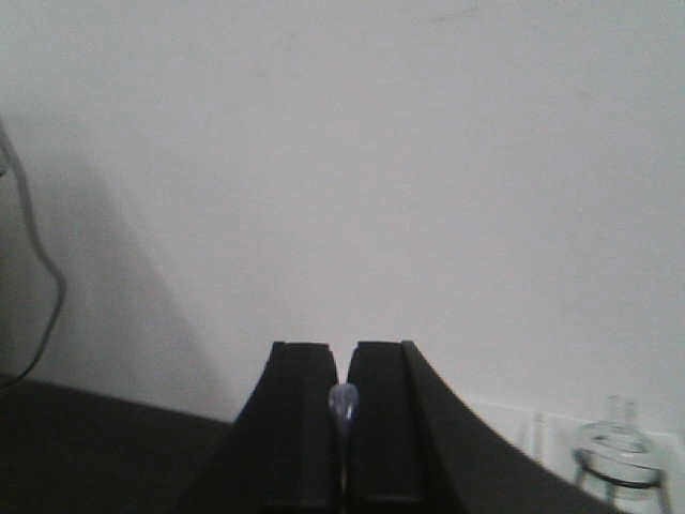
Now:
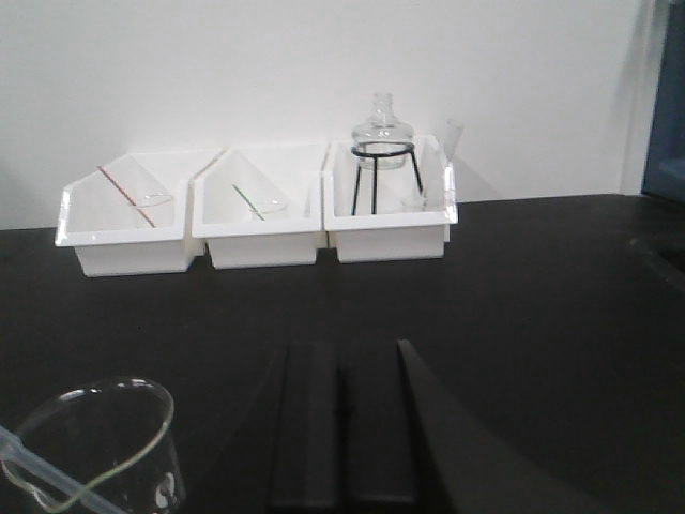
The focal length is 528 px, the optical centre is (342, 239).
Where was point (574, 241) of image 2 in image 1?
out of view
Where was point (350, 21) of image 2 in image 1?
[586, 298]
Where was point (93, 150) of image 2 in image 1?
hidden
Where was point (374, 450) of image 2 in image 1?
on the gripper
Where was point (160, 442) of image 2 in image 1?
out of view
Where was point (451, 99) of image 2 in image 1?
out of view
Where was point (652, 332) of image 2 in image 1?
out of view
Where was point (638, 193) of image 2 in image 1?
out of view
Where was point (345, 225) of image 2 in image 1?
out of view
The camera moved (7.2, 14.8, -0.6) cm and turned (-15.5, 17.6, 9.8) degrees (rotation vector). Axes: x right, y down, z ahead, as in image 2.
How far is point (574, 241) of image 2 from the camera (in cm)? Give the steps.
Same point in image 1: out of view, so can't triangulate
Estimated depth ≈ 65.5 cm
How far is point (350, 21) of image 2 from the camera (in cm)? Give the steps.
Same point in image 1: (586, 298)
Lens distortion: small
Corrected for the turn = (586, 298) rotated by (15.5, -17.6, -9.8) degrees = (405, 129)
Disparity in y = 129 − 21 = 108 px
Pixels from centre = 129 − 239 = -110 px
Depth = (focal length × move down − pixels from centre × move ahead) / disparity = (528 × 14.8 − (-110) × (-0.6)) / 108 = (7814.4 − 66) / 108 = 7748.4 / 108 = 71.7 cm
